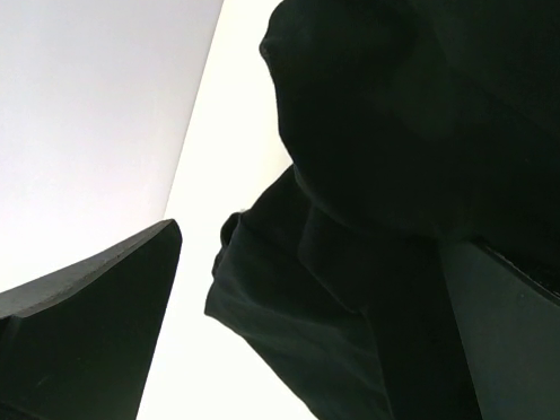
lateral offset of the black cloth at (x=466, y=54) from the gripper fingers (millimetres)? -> right by 37 millimetres
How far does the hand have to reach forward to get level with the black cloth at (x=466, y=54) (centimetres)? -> 0.5 centimetres
